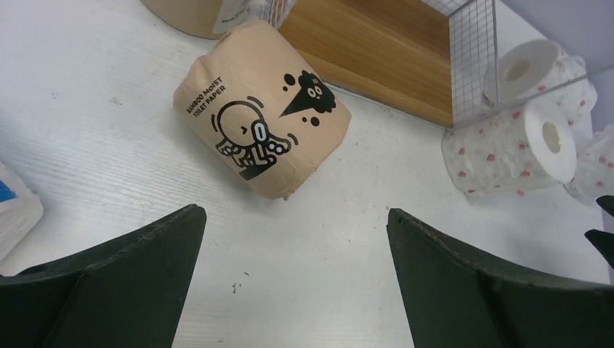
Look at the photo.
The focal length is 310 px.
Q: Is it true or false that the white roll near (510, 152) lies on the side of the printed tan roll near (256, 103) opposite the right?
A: False.
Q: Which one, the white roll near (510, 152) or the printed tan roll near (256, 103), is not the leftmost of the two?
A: The white roll.
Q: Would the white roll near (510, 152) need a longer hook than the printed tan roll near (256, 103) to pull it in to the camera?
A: Yes.
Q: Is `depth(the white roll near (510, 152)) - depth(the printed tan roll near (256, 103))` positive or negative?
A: Positive.
